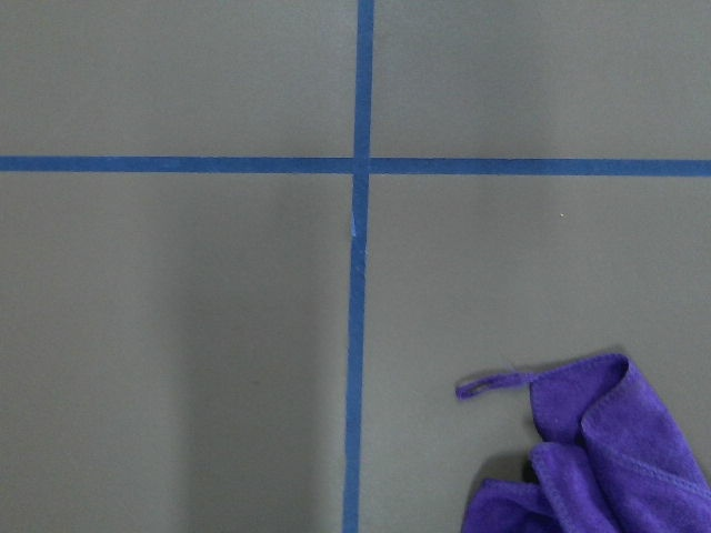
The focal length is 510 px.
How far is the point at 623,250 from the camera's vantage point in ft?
1.031

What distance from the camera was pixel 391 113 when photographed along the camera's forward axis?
31.9 cm

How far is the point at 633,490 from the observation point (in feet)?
0.914

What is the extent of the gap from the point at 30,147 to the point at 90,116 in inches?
1.77

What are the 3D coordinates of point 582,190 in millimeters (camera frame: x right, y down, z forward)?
(138, -46, 314)

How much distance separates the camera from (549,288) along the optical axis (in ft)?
1.041

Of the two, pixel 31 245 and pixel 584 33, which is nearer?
pixel 584 33

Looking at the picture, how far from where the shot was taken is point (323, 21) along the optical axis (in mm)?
319

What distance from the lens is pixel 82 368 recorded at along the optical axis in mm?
333

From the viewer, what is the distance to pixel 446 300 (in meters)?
0.320

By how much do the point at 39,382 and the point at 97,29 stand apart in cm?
23.1

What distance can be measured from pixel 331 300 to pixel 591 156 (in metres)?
0.182

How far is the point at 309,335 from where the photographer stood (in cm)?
32.5

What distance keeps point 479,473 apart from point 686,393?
5.40 inches

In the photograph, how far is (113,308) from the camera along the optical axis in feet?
1.086

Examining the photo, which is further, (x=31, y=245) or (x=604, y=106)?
(x=31, y=245)

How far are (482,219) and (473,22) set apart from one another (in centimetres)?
12.1

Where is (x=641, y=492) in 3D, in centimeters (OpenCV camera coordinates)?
(15.4, 12.4, 27.8)

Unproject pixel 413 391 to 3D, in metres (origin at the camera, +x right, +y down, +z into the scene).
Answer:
(0.036, 0.080, 0.323)

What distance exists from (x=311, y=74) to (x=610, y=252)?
0.704ft
